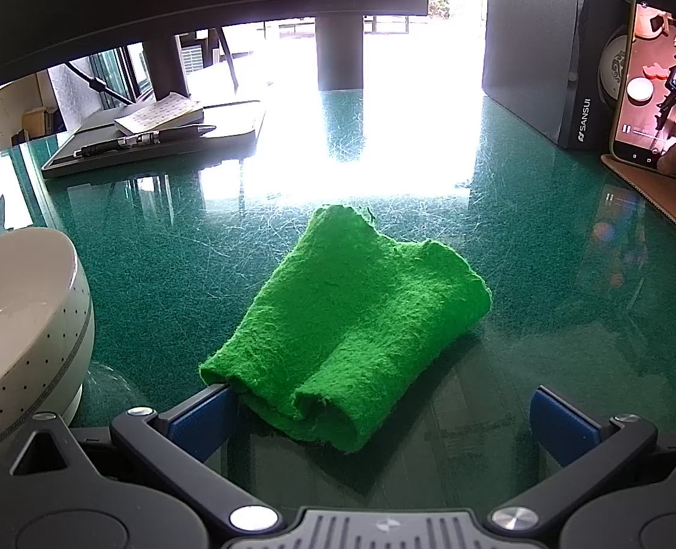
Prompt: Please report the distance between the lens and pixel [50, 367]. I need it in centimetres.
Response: 10.9 cm

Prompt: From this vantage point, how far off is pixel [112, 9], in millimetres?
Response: 314 mm

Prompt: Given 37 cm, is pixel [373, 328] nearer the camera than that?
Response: yes

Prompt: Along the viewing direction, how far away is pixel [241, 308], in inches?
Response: 8.0 in

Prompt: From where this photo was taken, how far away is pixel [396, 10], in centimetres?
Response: 33.2 cm

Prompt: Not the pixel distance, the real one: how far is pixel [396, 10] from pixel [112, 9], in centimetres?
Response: 25.6 cm

